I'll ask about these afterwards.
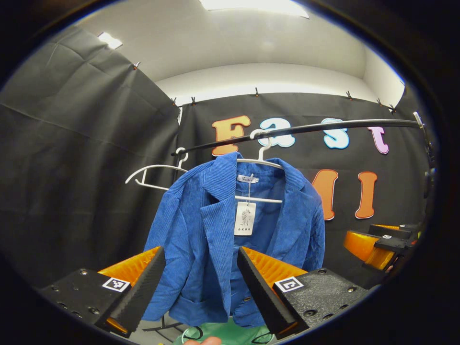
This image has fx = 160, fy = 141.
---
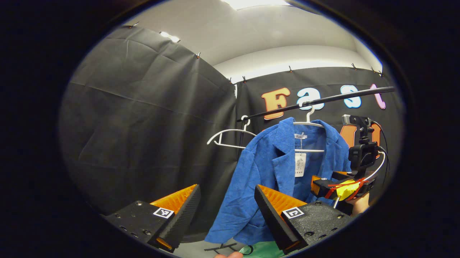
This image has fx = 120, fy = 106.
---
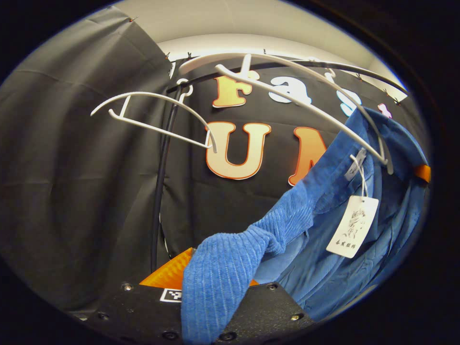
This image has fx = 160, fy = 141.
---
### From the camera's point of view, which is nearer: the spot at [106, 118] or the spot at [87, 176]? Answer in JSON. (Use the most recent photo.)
{"value": "spot at [87, 176]"}

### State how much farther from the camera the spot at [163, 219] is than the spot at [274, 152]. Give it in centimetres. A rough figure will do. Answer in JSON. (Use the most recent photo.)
{"value_cm": 15}

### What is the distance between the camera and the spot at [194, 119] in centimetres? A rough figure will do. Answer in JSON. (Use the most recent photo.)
{"value_cm": 79}

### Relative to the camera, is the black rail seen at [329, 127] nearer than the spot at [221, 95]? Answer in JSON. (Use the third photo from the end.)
{"value": true}

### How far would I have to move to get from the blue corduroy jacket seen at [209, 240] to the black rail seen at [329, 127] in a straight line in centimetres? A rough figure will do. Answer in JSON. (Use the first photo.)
{"value_cm": 37}

